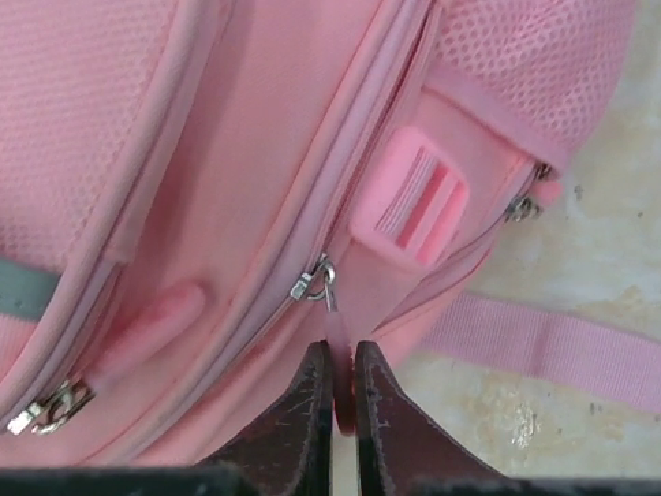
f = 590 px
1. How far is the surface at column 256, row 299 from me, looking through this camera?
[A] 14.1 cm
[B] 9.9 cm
A
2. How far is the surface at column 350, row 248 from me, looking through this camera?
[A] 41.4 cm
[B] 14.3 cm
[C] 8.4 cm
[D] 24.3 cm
B
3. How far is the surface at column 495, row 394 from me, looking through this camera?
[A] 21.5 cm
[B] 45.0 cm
A
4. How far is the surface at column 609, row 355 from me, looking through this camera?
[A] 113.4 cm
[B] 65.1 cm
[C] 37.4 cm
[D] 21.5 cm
D
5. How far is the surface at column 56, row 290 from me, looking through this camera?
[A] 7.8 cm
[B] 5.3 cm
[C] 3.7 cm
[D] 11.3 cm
D
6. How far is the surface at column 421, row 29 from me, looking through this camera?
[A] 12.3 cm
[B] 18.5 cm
A
